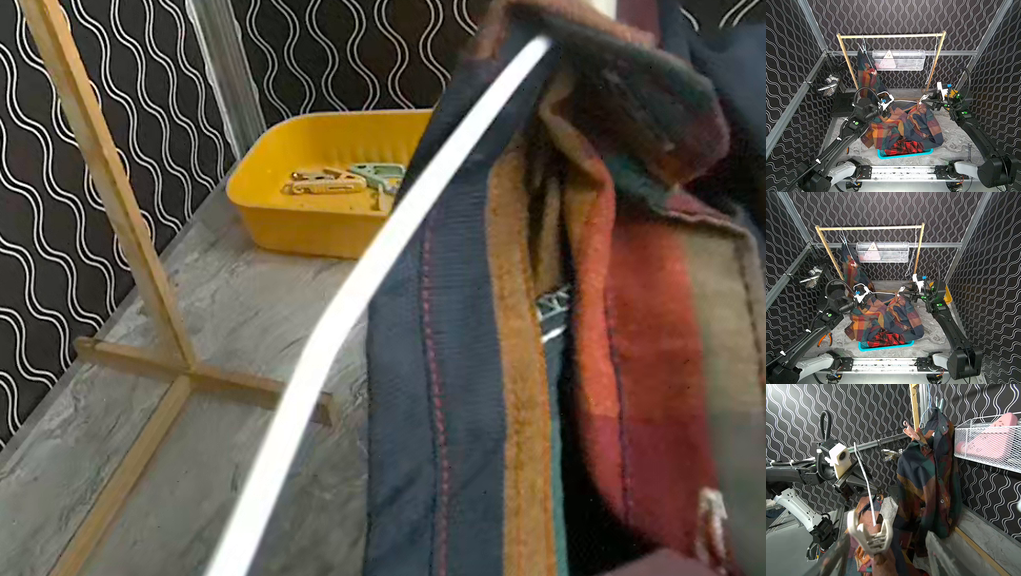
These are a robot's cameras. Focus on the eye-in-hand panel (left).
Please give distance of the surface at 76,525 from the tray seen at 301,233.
33.0 cm
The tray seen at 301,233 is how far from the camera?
70.0 cm
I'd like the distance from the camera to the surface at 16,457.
56.9 cm
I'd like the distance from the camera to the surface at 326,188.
77.9 cm
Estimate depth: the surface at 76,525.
51.7 cm
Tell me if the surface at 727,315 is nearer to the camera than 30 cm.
Yep
